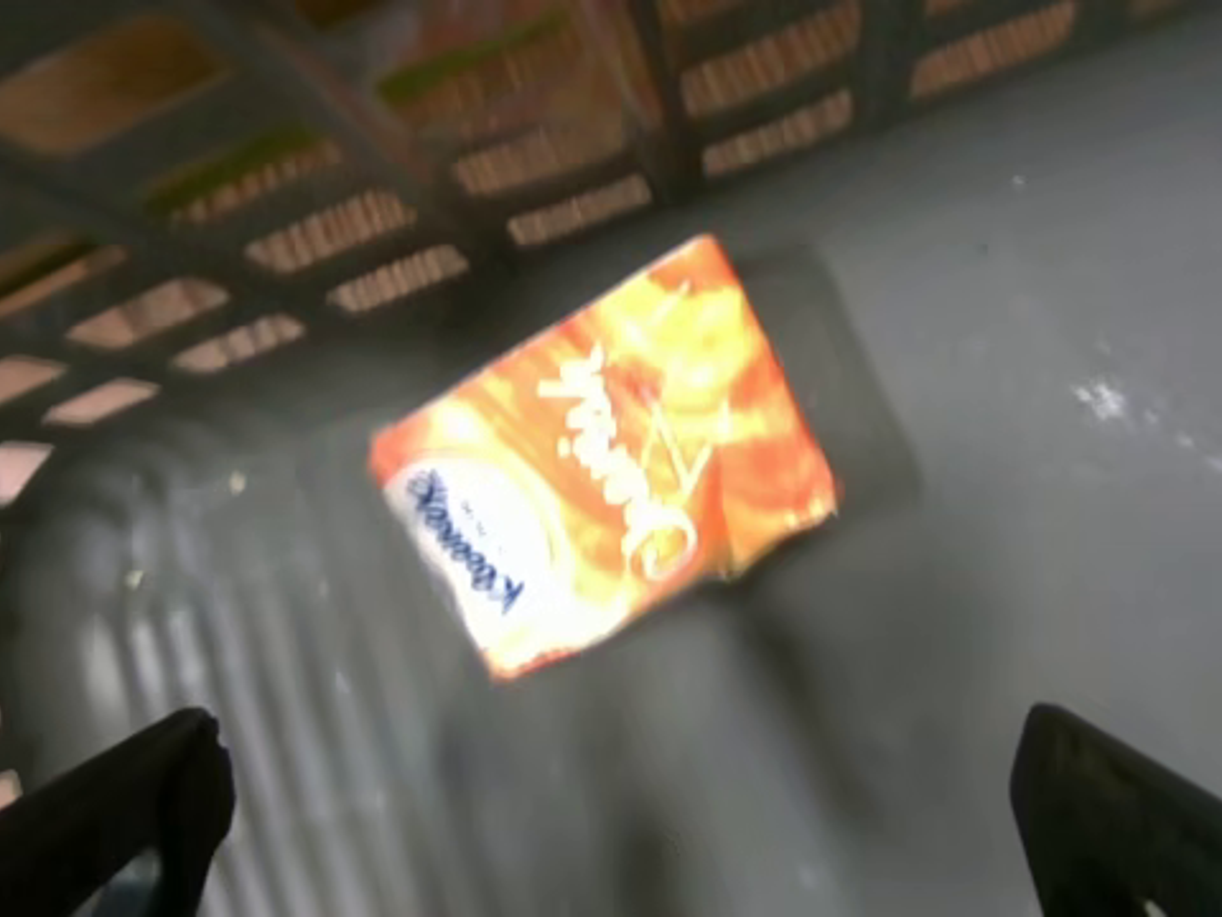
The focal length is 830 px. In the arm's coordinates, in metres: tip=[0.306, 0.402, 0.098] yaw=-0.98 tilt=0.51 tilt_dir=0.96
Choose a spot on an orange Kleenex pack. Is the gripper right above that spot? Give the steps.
Orange Kleenex pack: pixel (612, 469)
Where the gripper would land: (693, 630)
Gap right in the picture ≈ -0.012 m
Gap up in the picture ≈ 0.033 m
Picture right, in the arm's axes = (cos(yaw), sin(yaw)) = (cos(-0.98), sin(-0.98)) = (0.557, -0.830)
Picture up, in the arm's axes = (-sin(yaw), cos(yaw)) = (0.830, 0.557)
Move = gap right × picture right + gap up × picture up = -0.012 × (0.557, -0.830) + 0.033 × (0.830, 0.557) = (0.021, 0.028) m
Goal = tip + move = (0.306, 0.402) + (0.021, 0.028) = (0.327, 0.430) m
Distance to move = √(0.021² + 0.028²) = 0.035 m
Lined up (within 0.02 m)? 0.035 ≥ 0.02, so no
